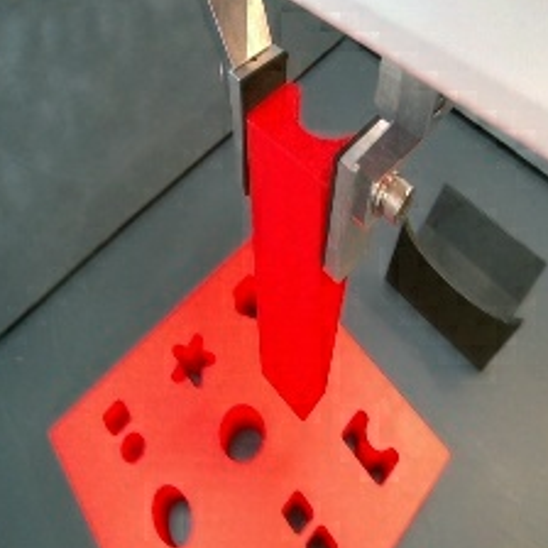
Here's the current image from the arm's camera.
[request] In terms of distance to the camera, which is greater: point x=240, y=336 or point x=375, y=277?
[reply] point x=375, y=277
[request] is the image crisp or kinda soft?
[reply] A bit soft and low-res
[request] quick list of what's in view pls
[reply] Metal gripper jaws, red block, red board with holes, dark curved-face block
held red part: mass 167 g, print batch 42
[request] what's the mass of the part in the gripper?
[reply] The held red part has a mass of 167 g.
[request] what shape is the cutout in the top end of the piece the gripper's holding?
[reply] Rounded, concave notch
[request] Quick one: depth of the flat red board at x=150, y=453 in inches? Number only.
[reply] 11.6
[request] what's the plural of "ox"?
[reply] The plural of "ox" is "oxen".
